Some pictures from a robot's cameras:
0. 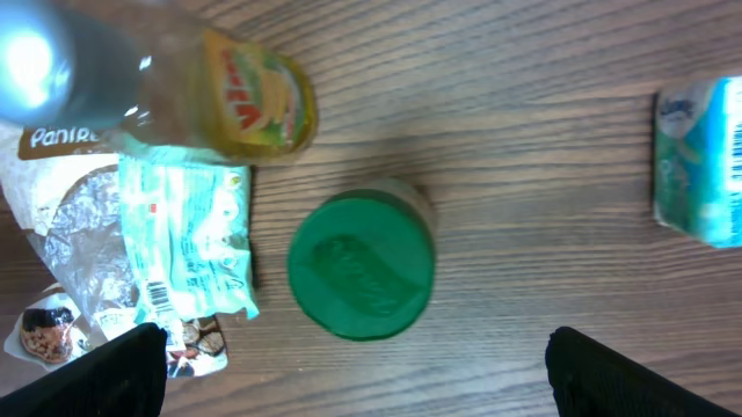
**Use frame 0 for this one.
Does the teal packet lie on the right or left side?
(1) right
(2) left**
(1) right

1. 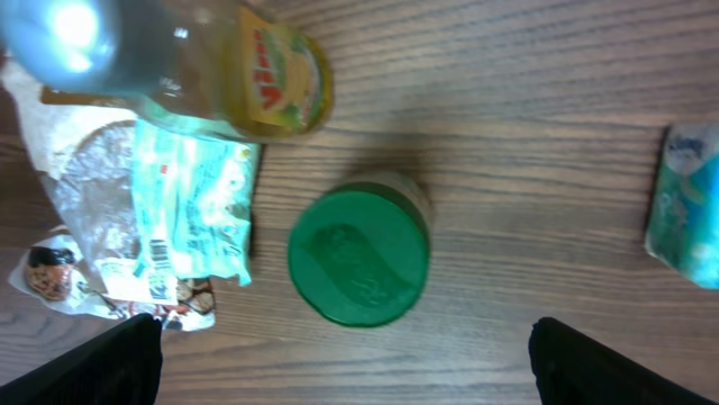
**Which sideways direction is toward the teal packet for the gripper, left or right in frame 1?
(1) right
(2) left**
(1) right

